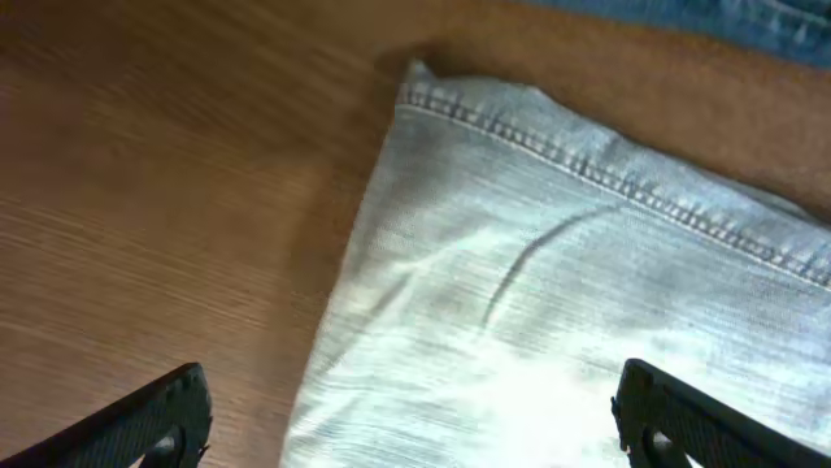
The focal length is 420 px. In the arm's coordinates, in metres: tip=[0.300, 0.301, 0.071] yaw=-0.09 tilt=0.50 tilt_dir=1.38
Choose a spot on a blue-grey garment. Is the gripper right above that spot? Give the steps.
Blue-grey garment: at (558, 255)
Where the gripper would land: (404, 326)
Offset right in the image ~ 0.066 m
Offset up in the image ~ 0.029 m
Image right, in the arm's axes = (cos(yaw), sin(yaw)) = (cos(-0.09), sin(-0.09)) = (0.996, -0.090)
Image up, in the arm's axes = (-sin(yaw), cos(yaw)) = (0.090, 0.996)
Move = offset right * image right + offset up * image up = 0.066 * (0.996, -0.090) + 0.029 * (0.090, 0.996) = (0.068, 0.023) m
Target = tip + move = (0.300, 0.301) + (0.068, 0.023) = (0.368, 0.324) m
Length of the move = sqrt(0.068**2 + 0.023**2) = 0.072 m
Lined up (within 0.02 m)? 0.072 >= 0.02, so no
